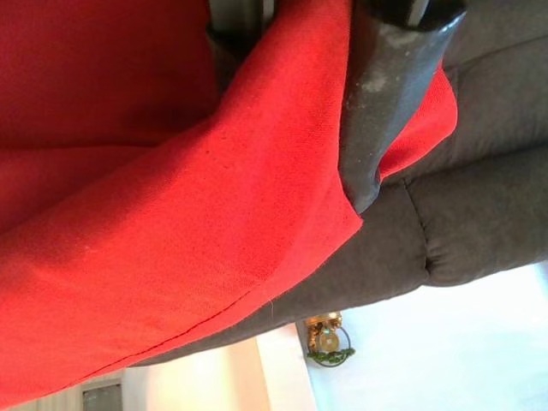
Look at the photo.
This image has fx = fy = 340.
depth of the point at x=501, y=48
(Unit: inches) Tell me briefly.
The camera depth at the point at x=501, y=48 is 24.8 inches.
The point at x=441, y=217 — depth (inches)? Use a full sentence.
The point at x=441, y=217 appears at a camera distance of 24.4 inches.
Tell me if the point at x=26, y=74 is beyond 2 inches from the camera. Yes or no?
Yes
